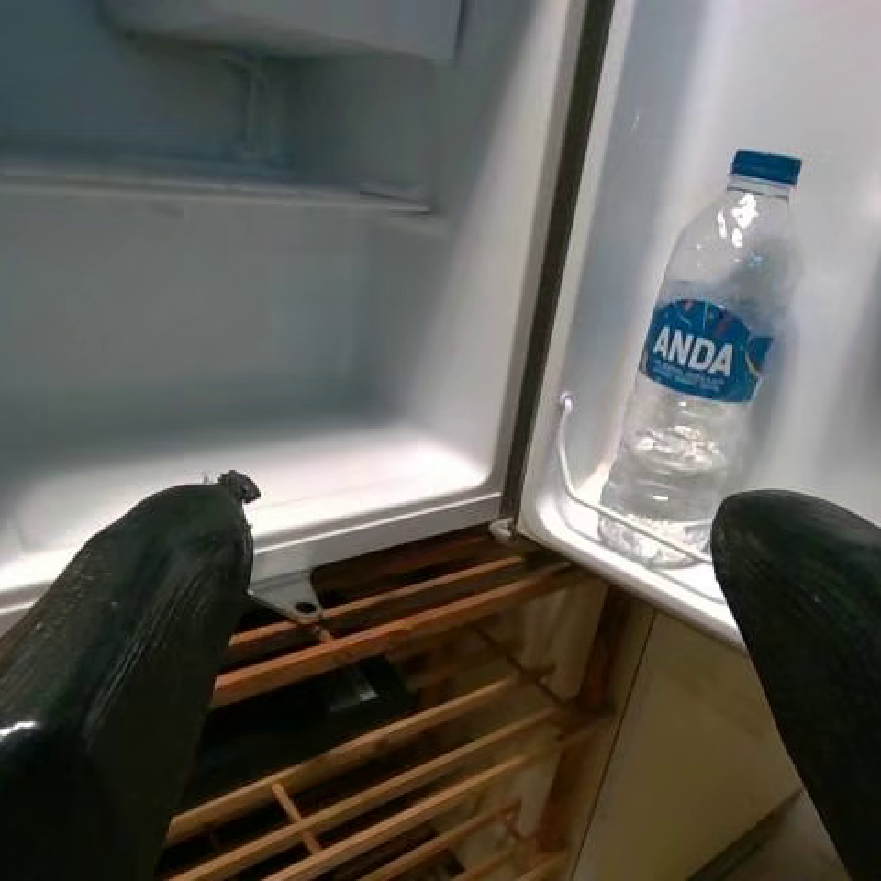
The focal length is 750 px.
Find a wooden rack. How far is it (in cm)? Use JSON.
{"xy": [415, 784], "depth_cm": 56.4}
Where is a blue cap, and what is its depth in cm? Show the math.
Position in the image: (768, 166)
Edges: (732, 160), (799, 172)
Size in pixels = sqrt((799 - 732)^2 + (172 - 160)^2) = 68 px
Physical size: about 3.1 cm
Distance from the camera = focal length * physical size / size in pixels = 750 * 3.1 / 68 = 34.2 cm
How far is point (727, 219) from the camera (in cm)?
37.9
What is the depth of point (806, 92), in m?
0.383
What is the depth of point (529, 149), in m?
0.451
